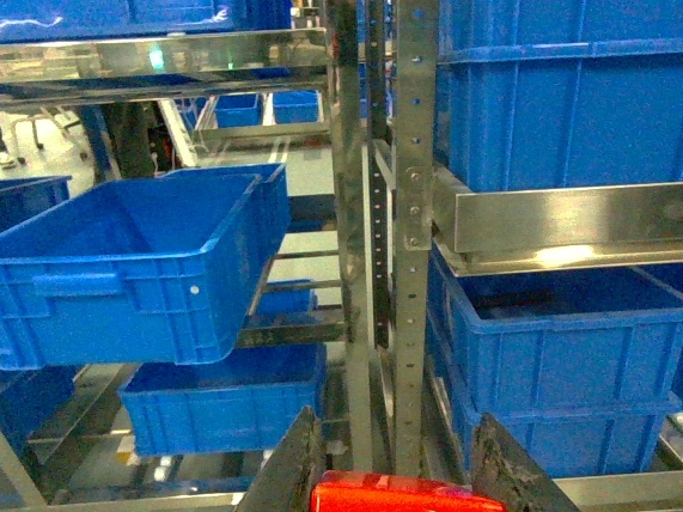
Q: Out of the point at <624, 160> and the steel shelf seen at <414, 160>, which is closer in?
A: The nearer one is the point at <624, 160>.
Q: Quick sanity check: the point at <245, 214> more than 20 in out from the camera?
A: Yes
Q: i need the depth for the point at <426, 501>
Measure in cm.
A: Around 8 cm.
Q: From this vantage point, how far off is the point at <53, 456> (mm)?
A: 1014 mm from the camera.
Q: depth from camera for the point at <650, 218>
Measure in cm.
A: Approximately 53 cm.
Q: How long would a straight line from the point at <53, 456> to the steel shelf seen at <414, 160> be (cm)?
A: approx 97 cm
